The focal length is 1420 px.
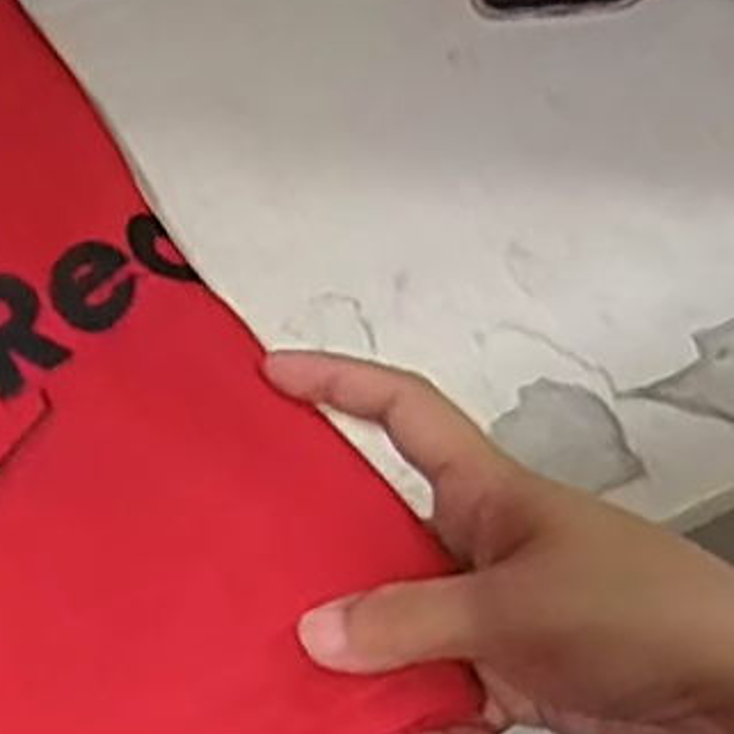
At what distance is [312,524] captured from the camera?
0.390 meters

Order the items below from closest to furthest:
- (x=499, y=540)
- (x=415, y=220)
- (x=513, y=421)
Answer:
(x=499, y=540)
(x=513, y=421)
(x=415, y=220)

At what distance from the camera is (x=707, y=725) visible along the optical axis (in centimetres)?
36.0

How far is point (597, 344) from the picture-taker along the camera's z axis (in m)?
0.496

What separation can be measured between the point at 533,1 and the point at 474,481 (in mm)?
289

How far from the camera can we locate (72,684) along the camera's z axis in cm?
37.0

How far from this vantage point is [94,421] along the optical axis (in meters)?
0.414

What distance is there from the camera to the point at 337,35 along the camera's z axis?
589mm

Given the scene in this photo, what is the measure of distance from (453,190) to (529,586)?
0.742ft

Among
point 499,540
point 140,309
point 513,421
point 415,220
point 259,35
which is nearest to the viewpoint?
point 499,540

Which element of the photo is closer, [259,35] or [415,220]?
[415,220]

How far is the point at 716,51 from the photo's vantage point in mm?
602

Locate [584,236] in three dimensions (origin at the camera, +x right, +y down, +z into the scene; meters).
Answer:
(0.077, -0.047, 0.528)

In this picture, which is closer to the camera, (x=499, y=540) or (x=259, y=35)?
(x=499, y=540)

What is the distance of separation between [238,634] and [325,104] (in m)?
0.257

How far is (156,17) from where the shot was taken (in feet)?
1.904

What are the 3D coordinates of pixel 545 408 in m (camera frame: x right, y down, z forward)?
(0.057, 0.013, 0.473)

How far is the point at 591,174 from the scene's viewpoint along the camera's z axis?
0.551 metres

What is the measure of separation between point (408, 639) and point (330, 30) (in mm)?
311

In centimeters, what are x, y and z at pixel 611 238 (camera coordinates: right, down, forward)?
(8.6, -4.6, 52.9)

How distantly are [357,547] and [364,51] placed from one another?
26.7 centimetres

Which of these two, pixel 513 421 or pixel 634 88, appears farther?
pixel 634 88

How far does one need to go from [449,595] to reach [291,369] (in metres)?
0.088
